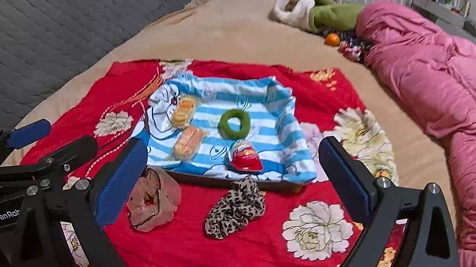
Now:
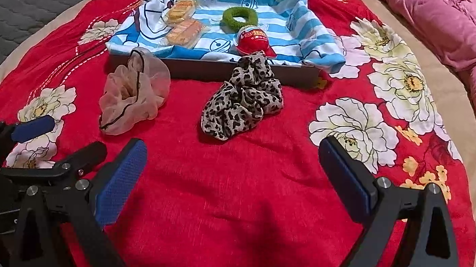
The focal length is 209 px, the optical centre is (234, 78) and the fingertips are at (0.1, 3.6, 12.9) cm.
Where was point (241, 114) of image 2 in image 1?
[233, 223]
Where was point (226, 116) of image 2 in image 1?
[222, 225]
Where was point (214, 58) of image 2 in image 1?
[213, 174]
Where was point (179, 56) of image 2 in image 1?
[185, 170]
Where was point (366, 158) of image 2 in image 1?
[323, 248]
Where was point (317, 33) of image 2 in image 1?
[298, 148]
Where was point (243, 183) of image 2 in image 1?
[234, 266]
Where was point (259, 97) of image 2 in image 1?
[245, 212]
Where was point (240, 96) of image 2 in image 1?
[232, 212]
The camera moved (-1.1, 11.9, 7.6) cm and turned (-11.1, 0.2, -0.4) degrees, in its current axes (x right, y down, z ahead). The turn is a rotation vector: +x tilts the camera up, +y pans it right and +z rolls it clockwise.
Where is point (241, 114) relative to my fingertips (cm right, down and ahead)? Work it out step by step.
Same point in image 1: (233, 223)
Lens distortion: too large to triangulate
Estimated depth ≈ 19.8 cm
Right of the camera = (x − centre x) × depth ÷ focal length = (241 − 234) × 19.8 ÷ 209 = 0.7 cm
Down from the camera = (y − centre y) × depth ÷ focal length = (114 − 78) × 19.8 ÷ 209 = 3.4 cm
Offset = (right, down, depth) − fingertips = (0.7, 3.4, 19.8) − (0.1, 3.6, 12.9) = (0.6, -0.2, 6.9) cm
Between the fingers? no
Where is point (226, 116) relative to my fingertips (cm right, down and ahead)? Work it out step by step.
Same point in image 1: (222, 225)
Lens distortion: too large to triangulate
Estimated depth ≈ 19.5 cm
Right of the camera = (x − centre x) × depth ÷ focal length = (226 − 234) × 19.5 ÷ 209 = -0.7 cm
Down from the camera = (y − centre y) × depth ÷ focal length = (116 − 78) × 19.5 ÷ 209 = 3.5 cm
Offset = (right, down, depth) − fingertips = (-0.7, 3.5, 19.5) − (0.1, 3.6, 12.9) = (-0.8, -0.1, 6.6) cm
Between the fingers? no
